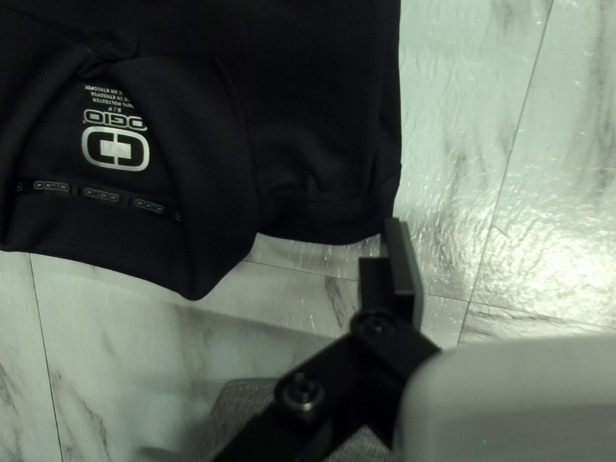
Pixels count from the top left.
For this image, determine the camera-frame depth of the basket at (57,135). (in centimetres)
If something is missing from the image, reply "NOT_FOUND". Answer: NOT_FOUND
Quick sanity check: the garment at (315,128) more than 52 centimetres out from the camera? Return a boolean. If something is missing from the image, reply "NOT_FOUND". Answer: false
